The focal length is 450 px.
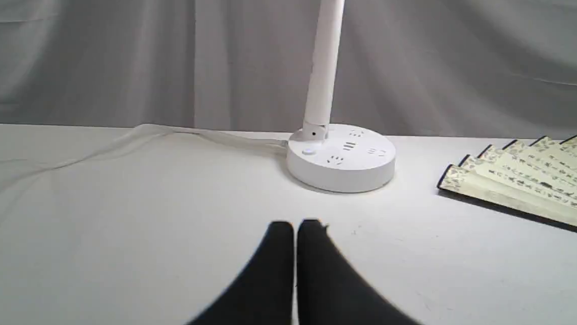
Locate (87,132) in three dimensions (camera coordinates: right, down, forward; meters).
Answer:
(-0.297, -0.045, 0.676)

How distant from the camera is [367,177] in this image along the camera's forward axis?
1.819 feet

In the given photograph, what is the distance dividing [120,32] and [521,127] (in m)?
1.39

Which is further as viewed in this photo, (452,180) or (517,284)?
(452,180)

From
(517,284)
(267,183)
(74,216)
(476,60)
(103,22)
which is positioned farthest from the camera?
(476,60)

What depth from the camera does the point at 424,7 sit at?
146.1 cm

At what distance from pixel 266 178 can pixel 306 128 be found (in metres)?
0.09

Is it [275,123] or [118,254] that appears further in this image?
[275,123]

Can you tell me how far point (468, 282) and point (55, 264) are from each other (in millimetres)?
378

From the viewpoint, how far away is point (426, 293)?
410 mm

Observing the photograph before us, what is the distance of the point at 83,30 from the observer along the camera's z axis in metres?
1.34

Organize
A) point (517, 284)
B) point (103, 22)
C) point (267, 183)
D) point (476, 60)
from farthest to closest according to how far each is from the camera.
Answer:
1. point (476, 60)
2. point (103, 22)
3. point (267, 183)
4. point (517, 284)

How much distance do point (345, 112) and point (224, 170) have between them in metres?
1.03

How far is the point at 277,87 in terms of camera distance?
140.1 cm

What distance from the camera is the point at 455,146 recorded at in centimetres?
69.2

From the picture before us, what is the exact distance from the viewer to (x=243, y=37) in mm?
1345

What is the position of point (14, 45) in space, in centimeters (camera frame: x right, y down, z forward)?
(-82.4, -35.3, 136.8)

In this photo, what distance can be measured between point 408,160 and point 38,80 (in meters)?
1.23

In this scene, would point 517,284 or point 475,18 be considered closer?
point 517,284

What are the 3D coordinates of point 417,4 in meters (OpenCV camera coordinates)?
(0.416, -0.509, 1.458)

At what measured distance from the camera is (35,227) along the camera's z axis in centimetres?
47.0

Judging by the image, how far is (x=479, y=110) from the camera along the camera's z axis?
1.62 meters

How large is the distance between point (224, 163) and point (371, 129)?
107.1 cm
